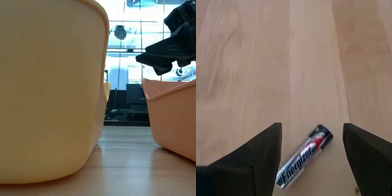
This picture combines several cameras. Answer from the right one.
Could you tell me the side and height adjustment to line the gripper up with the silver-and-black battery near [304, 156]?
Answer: Go 0.7 centimeters left and 2.2 centimeters down.
